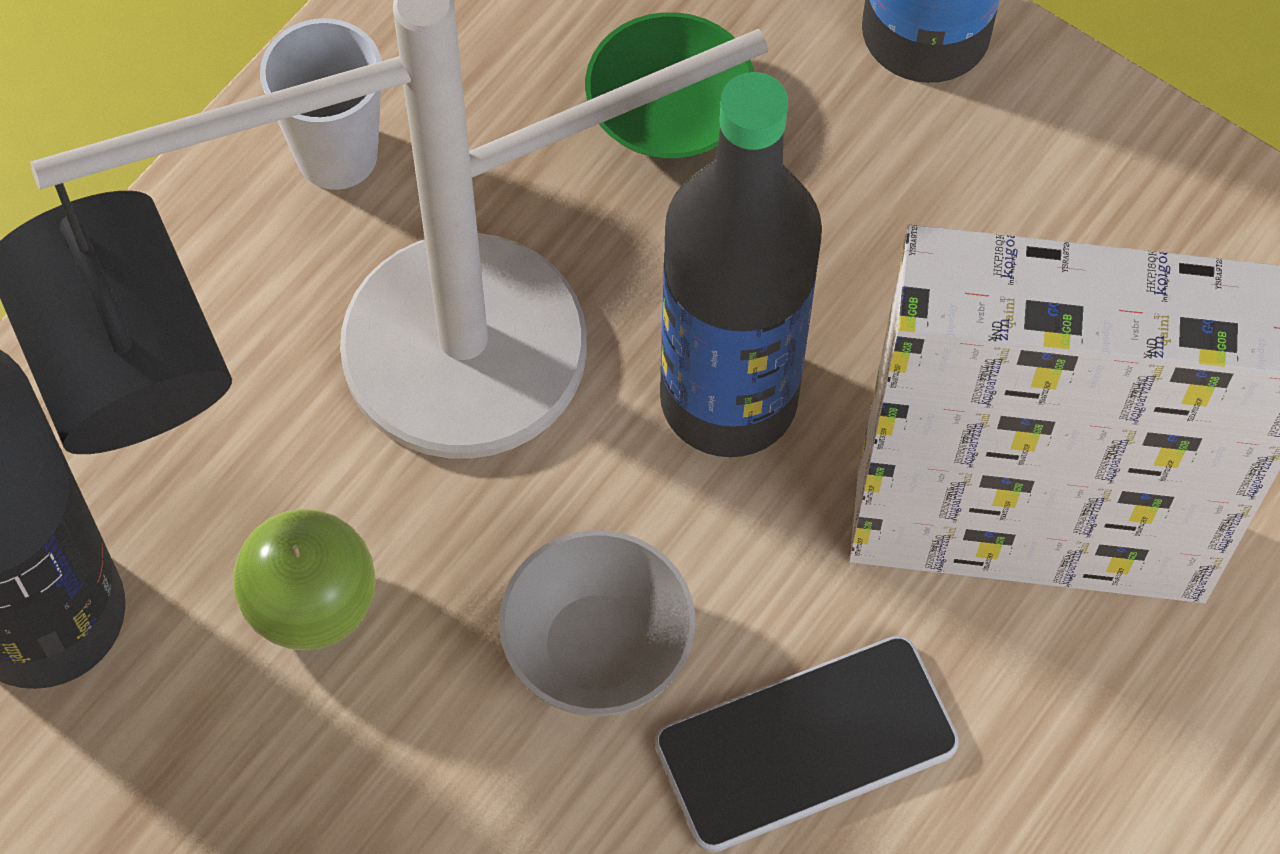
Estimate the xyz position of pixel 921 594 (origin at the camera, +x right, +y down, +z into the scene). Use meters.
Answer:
(0.149, 0.089, 1.397)

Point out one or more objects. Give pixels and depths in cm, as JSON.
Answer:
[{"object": "bowl", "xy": [597, 622], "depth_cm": 138.4}]

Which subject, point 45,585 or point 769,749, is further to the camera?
point 769,749

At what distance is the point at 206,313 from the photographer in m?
1.46

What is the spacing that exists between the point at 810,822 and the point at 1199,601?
9.47 inches

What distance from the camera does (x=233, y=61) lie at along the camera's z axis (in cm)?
231.1

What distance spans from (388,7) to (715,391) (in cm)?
35.2

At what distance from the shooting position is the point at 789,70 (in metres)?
1.53

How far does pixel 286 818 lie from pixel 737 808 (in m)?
0.23

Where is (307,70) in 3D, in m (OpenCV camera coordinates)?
(-0.185, -0.198, 1.469)

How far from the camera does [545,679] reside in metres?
1.36

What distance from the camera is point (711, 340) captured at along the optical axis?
1.31 meters

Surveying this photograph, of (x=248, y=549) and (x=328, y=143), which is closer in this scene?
(x=248, y=549)

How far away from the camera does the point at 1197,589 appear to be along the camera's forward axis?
1.38m

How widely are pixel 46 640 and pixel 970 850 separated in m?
0.48

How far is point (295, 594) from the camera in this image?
1.33m

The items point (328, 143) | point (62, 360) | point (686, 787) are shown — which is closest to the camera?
point (62, 360)

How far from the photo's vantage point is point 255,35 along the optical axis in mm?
2323
